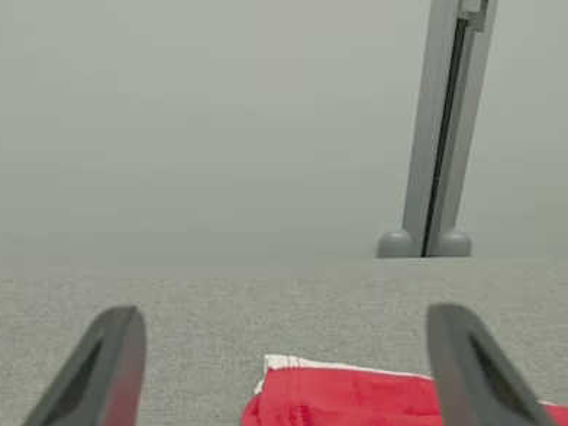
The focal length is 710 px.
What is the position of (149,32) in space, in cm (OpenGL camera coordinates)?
(-13.2, 18.0, -73.9)

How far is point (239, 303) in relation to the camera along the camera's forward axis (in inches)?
17.05

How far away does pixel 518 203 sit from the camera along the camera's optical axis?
85.1cm

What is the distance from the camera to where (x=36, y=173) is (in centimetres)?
78.9

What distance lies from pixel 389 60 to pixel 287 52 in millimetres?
109

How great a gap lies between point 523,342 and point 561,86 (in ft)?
1.613

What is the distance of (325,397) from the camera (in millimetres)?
312

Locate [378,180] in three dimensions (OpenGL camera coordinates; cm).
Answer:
(11.3, 3.6, -82.8)

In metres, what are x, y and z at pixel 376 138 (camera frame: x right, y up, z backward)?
(0.106, 0.082, -0.806)

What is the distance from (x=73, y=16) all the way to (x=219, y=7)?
0.475 ft

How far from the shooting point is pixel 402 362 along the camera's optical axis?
0.367 metres

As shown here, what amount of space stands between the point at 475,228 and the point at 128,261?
0.418m

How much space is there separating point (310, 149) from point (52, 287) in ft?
1.338

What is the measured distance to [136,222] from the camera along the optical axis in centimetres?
82.1

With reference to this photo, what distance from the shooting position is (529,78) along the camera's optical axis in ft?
2.592

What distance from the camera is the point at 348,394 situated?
0.317m

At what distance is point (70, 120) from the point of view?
77.0cm

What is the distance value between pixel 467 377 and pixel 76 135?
736 millimetres

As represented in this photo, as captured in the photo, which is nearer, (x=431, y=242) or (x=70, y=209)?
(x=70, y=209)
